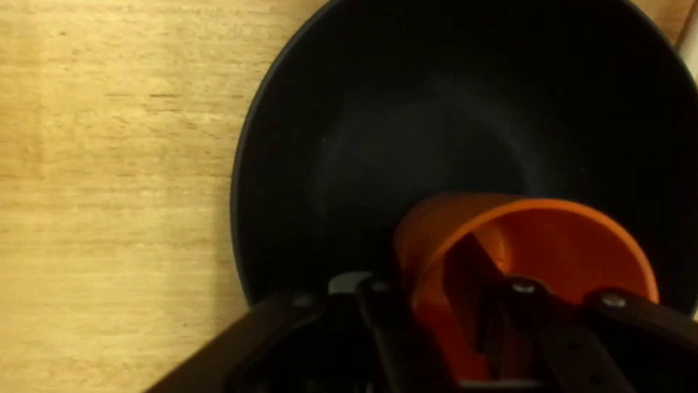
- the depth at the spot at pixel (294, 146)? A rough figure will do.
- 21 cm.
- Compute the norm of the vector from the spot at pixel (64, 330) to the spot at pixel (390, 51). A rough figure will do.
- 18 cm.
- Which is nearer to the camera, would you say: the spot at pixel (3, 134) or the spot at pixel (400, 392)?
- The spot at pixel (400, 392).
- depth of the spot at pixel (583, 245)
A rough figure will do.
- 17 cm.
